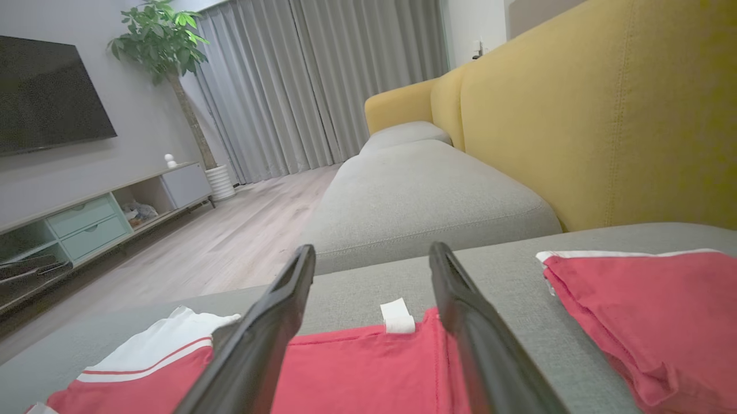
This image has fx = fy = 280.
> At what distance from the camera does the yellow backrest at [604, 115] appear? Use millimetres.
417
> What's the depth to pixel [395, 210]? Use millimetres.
614
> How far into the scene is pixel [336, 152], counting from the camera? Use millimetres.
3665
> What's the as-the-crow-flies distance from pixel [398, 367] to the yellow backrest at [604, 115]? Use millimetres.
482
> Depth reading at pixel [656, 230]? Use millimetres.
347
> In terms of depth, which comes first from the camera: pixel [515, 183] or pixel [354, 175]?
pixel [515, 183]
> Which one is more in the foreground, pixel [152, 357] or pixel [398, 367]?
pixel [398, 367]
